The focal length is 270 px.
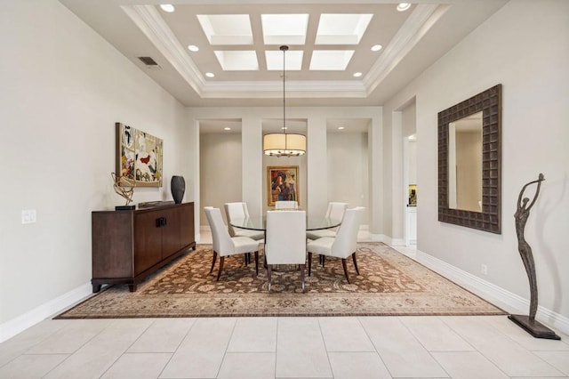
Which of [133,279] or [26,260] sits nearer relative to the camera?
[26,260]

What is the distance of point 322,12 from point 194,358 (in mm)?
3608

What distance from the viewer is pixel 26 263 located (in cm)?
225

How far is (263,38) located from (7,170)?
311 cm

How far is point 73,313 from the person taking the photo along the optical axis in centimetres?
250

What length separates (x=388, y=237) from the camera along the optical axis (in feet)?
18.4

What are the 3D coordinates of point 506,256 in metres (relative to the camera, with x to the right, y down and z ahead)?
(2.20, 0.67, 2.69)

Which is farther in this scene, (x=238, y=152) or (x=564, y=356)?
(x=238, y=152)

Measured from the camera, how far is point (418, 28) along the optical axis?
326 centimetres

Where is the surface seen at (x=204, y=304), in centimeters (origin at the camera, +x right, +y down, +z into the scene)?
(-79, 114, 269)

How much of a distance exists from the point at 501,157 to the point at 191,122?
537cm

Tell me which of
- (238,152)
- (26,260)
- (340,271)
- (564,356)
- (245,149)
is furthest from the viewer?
(238,152)

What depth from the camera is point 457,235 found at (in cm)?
342

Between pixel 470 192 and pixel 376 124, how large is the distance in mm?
3090

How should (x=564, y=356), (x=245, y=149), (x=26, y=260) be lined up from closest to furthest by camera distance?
1. (x=564, y=356)
2. (x=26, y=260)
3. (x=245, y=149)

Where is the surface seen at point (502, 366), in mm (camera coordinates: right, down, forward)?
(1409, 1145, 1750)

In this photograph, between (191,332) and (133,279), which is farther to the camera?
(133,279)

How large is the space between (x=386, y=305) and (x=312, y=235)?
1.74m

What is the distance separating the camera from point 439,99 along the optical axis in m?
3.78

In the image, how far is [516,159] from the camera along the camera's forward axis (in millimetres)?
2570

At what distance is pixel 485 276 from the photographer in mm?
2951

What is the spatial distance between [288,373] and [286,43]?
12.6 ft

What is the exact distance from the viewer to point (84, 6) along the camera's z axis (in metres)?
2.66
